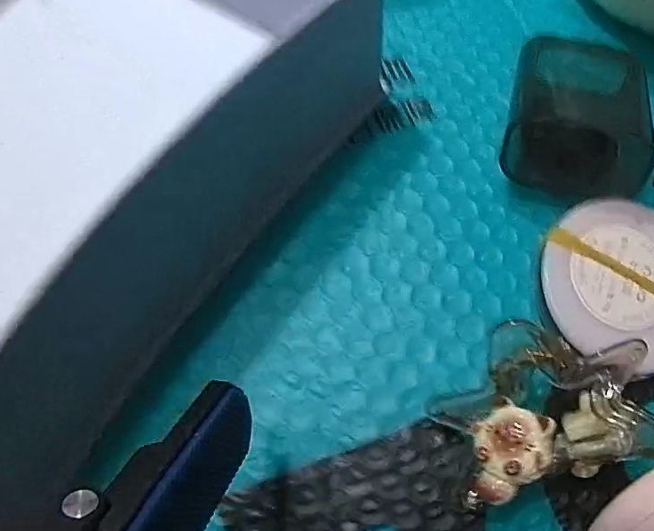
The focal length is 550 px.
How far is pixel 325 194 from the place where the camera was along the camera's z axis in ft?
0.565

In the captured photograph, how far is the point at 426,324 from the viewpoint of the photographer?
152mm

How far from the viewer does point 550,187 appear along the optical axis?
6.22 inches

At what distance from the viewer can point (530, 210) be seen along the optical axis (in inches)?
6.44

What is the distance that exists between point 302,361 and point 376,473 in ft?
0.120

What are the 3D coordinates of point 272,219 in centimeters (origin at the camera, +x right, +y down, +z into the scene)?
(-1.7, -1.4, 17.0)

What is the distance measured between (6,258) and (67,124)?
0.056 m

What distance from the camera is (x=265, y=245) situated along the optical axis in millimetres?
167

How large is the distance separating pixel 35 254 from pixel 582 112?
0.593 feet

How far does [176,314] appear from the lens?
0.153 metres

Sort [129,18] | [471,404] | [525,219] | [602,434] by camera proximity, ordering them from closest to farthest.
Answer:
1. [602,434]
2. [471,404]
3. [525,219]
4. [129,18]

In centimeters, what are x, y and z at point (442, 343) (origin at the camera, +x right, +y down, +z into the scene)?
(3.2, 2.2, 15.0)

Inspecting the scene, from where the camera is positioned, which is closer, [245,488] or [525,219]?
[245,488]

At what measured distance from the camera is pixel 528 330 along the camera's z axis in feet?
0.470

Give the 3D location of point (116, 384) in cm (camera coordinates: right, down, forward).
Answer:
(-6.1, 3.3, 14.5)

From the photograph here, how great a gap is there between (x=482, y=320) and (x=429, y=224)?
0.034 meters

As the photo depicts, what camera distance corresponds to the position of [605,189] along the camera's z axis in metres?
0.151

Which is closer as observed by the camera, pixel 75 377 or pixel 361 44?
pixel 75 377

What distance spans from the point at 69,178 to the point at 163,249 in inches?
3.06

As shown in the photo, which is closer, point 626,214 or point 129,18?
point 626,214

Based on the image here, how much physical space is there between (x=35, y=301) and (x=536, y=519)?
0.132 meters

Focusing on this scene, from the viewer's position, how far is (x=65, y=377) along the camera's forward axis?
0.123m

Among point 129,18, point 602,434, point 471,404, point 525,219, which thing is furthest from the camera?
point 129,18
